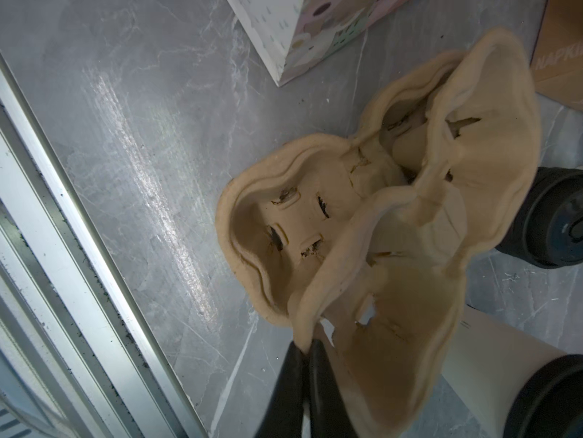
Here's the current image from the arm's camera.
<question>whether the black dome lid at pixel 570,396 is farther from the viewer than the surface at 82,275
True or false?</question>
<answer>false</answer>
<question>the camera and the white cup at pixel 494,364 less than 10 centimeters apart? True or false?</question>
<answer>false</answer>
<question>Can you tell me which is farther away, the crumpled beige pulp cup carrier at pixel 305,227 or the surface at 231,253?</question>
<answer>crumpled beige pulp cup carrier at pixel 305,227</answer>
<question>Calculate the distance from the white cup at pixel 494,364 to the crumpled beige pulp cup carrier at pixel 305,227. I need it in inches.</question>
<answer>6.5</answer>
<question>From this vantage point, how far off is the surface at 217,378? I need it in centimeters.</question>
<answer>22.7</answer>
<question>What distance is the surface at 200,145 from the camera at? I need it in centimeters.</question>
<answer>19.3</answer>
